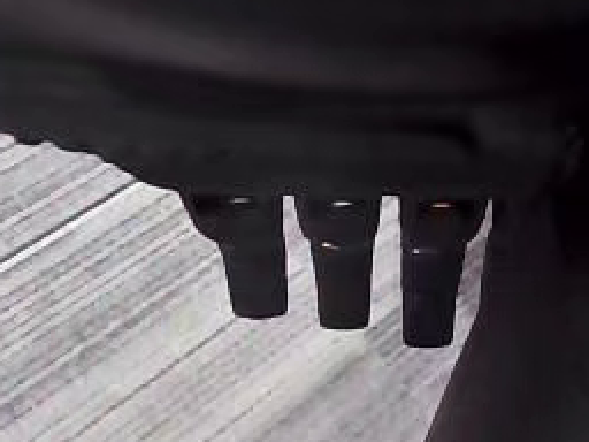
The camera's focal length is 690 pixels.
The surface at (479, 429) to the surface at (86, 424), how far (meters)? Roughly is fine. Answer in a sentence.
The surface at (479, 429) and the surface at (86, 424) are 0.53 meters apart.
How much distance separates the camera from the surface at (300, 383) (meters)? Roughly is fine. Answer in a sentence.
The camera's distance to the surface at (300, 383) comes out to 0.56 meters.
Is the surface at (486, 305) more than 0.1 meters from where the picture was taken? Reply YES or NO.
NO
